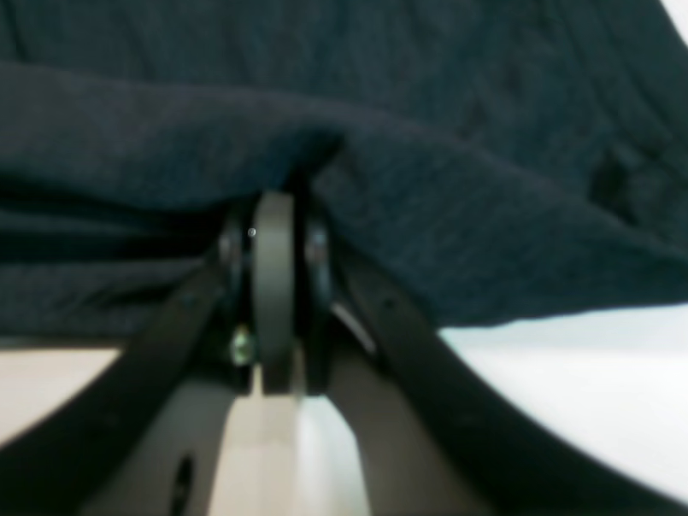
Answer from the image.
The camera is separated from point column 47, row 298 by 13 centimetres.
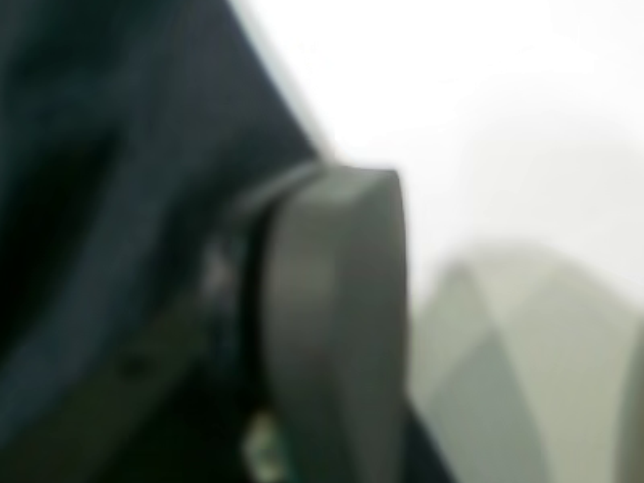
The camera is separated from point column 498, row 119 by 12 centimetres.
